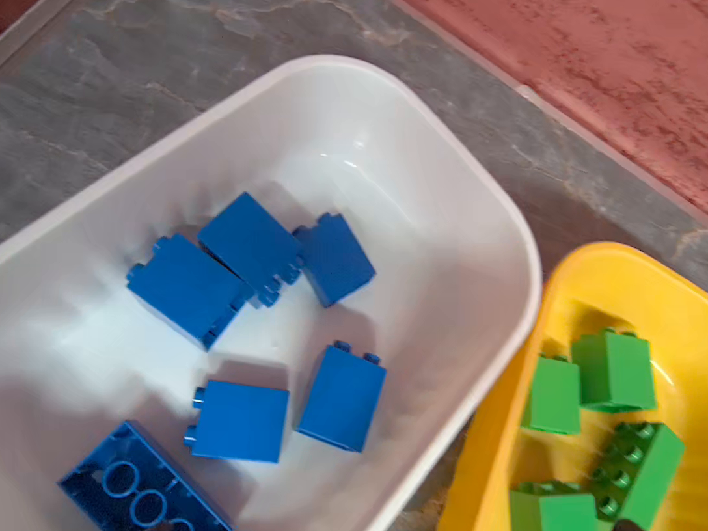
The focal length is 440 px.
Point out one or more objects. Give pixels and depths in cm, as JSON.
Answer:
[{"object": "white tub", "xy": [202, 127], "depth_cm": 19.6}]

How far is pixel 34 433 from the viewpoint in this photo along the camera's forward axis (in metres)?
0.200

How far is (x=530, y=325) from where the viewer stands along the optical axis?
0.650 ft

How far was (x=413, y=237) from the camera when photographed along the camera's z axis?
0.268 metres

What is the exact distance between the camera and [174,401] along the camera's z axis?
0.715 ft

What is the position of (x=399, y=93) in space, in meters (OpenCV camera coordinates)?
(0.024, -0.080, 0.225)

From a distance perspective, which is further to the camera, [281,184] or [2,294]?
[281,184]

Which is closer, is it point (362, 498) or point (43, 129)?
point (362, 498)

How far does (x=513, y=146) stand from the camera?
0.317 meters

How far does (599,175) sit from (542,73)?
9.0cm

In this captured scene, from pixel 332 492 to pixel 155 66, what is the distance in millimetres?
245

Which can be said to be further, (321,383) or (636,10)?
(636,10)

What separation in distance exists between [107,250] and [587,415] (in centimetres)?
27.4

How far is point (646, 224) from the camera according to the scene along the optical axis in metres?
0.321

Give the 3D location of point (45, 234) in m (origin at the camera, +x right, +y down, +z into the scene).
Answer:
(-0.110, -0.010, 0.169)

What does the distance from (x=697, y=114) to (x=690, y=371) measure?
177mm

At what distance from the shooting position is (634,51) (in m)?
0.301

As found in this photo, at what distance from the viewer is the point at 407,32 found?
1.076 feet
